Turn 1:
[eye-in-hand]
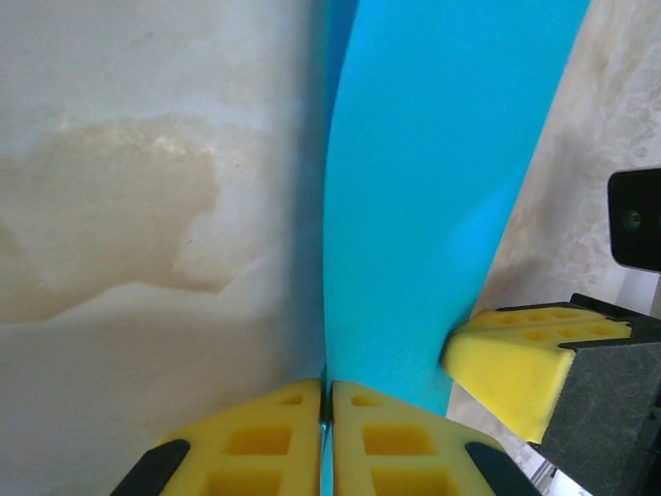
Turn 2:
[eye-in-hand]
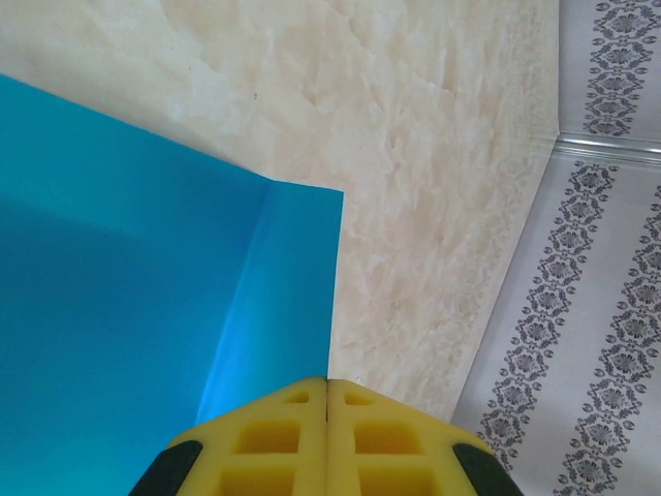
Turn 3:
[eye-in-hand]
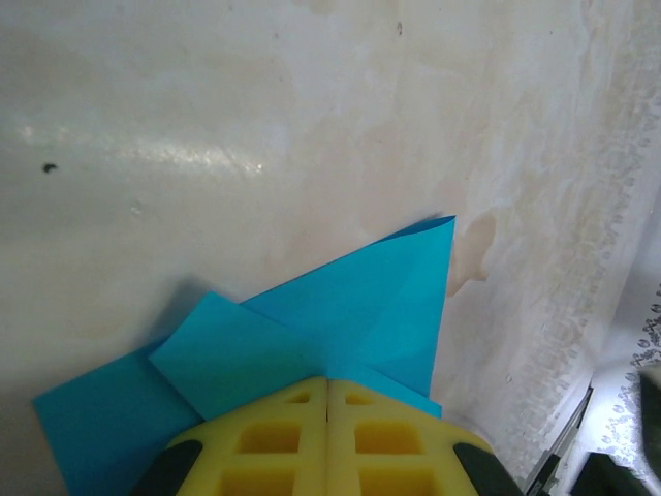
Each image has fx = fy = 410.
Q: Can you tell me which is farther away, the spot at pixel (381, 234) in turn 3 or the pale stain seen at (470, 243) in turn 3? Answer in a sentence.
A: Between the pale stain seen at (470, 243) in turn 3 and the spot at pixel (381, 234) in turn 3, the one that lies farther from the camera is the pale stain seen at (470, 243) in turn 3.
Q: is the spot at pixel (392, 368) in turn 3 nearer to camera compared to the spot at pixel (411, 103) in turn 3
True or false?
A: False
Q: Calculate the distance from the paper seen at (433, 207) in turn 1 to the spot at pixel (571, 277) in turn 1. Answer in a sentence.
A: Measured point to point, the paper seen at (433, 207) in turn 1 and the spot at pixel (571, 277) in turn 1 are 0.220 m apart.
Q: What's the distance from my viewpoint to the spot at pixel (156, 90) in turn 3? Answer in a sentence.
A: Looking through the camera, the spot at pixel (156, 90) in turn 3 is about 0.050 m away.
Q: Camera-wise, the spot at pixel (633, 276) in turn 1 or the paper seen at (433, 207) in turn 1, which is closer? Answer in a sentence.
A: Comparing the spot at pixel (633, 276) in turn 1 and the paper seen at (433, 207) in turn 1, the smaller distance from the camera belongs to the paper seen at (433, 207) in turn 1.
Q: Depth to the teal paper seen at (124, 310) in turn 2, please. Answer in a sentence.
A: The range from the camera to the teal paper seen at (124, 310) in turn 2 is 0.136 m.
